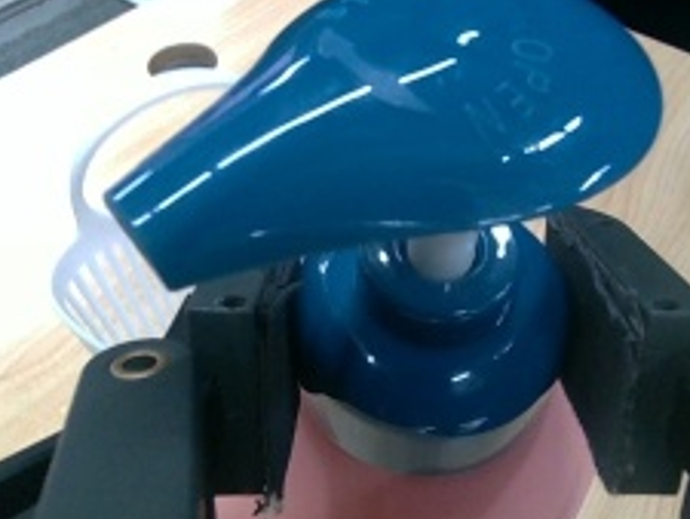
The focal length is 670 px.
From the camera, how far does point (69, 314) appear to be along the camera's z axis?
0.235 meters

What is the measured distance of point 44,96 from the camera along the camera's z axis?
46.5cm

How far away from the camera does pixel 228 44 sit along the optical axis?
500 mm

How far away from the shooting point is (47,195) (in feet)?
1.331

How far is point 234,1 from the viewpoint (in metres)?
0.539

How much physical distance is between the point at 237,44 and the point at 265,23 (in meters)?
0.034

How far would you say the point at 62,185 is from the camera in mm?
410

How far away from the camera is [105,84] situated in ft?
1.550

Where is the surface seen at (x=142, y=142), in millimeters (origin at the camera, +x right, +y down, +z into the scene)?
(-128, -74, 433)

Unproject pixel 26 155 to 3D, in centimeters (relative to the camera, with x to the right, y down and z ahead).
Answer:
(-19.9, -6.5, 42.8)

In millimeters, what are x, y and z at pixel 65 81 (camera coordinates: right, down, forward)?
(-194, -124, 477)

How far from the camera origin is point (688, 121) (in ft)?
1.429

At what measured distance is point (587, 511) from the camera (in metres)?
0.276
